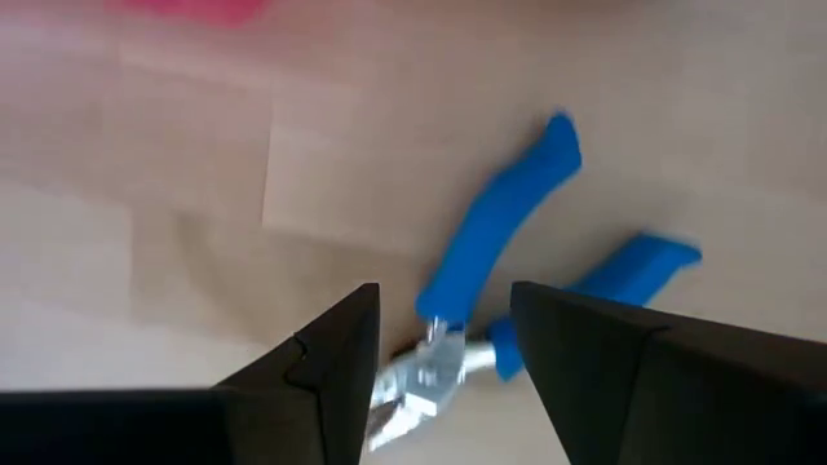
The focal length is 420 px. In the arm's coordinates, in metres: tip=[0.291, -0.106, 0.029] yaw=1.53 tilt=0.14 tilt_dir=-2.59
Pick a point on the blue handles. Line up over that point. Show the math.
Blue handles: at (507, 226)
Going straight down, the gripper lands at: (450, 261)
Gap right in the picture ≈ 0.019 m
Gap up in the picture ≈ 0.012 m
Picture right, in the arm's axes = (cos(yaw), sin(yaw)) = (cos(1.53), sin(1.53)) = (0.041, 0.999)
Picture up, in the arm's axes = (-sin(yaw), cos(yaw)) = (-0.999, 0.041)
Move = gap right × picture right + gap up × picture up = 0.019 × (0.041, 0.999) + 0.012 × (-0.999, 0.041) = (-0.011, 0.019) m
Target = tip + move = (0.291, -0.106) + (-0.011, 0.019) = (0.280, -0.087) m
Distance to move = √((-0.011)² + 0.019²) = 0.022 m
Lined up already (within 0.02 m)? 0.022 ≥ 0.02, so no
